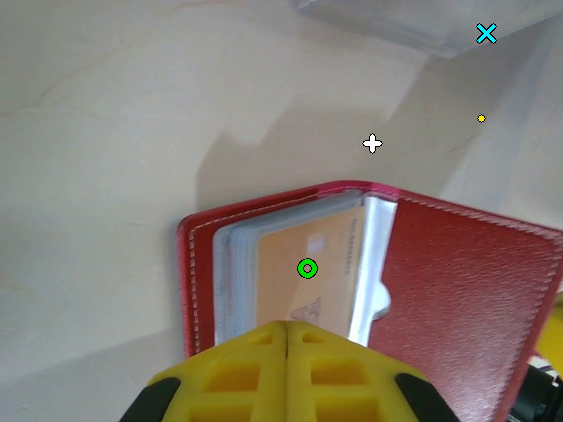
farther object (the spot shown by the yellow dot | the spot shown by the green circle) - the spot shown by the yellow dot
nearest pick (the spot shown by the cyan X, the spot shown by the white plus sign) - the spot shown by the white plus sign
